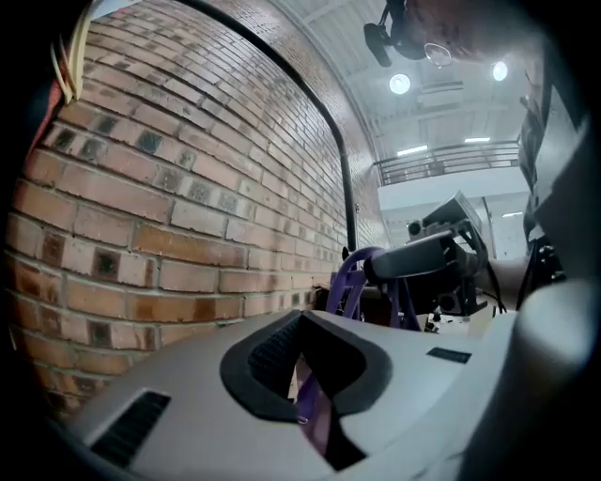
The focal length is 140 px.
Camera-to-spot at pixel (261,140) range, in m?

Approximately 0.414 m.

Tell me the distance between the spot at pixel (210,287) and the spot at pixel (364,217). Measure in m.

Somewhere around 1.616 m.

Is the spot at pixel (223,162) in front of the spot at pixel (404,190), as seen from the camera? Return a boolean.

true

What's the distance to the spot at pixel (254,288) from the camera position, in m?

Its depth is about 0.360 m.

